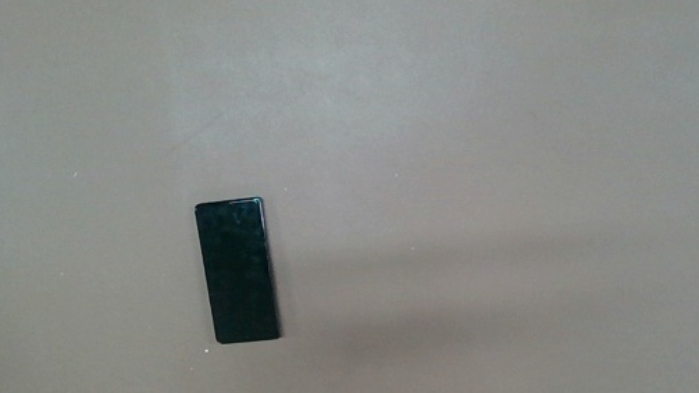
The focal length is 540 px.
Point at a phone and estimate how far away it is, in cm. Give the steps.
Pixel: (229, 224)
Endpoints: (227, 200), (247, 340)
Size in pixels = sqrt((247 - 227)^2 + (340 - 200)^2) = 141 px
True size ≈ 15.5 cm
Depth = focal length * true size / size in pixels = 540 * 15.5 / 141 = 59.4 cm
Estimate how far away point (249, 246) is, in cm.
57.7
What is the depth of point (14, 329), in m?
0.606
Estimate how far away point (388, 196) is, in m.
0.571
